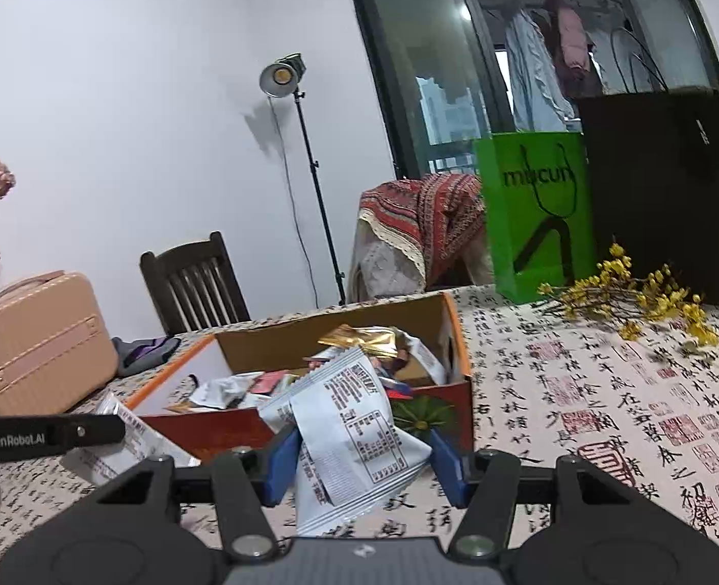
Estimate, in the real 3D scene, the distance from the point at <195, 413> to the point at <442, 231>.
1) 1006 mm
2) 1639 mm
1) 1006 mm

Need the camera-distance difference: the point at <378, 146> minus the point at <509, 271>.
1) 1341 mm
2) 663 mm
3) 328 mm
1) 1341 mm

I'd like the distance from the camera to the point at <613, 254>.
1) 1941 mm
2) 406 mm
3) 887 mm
2) 406 mm

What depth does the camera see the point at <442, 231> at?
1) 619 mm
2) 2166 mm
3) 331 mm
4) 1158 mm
4) 1158 mm

